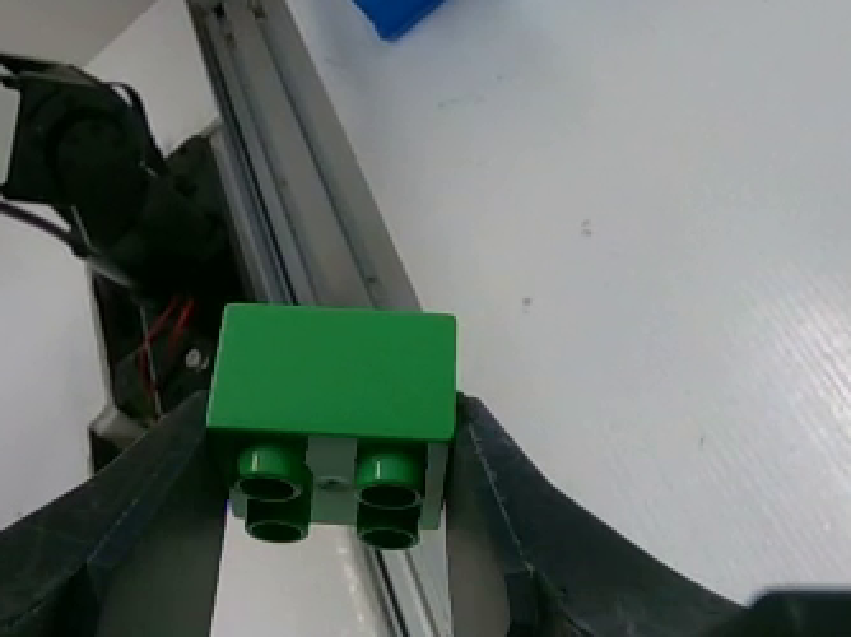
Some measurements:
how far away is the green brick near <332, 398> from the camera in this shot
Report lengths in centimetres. roughly 12.8 cm
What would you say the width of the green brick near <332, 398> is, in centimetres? roughly 3.1 cm
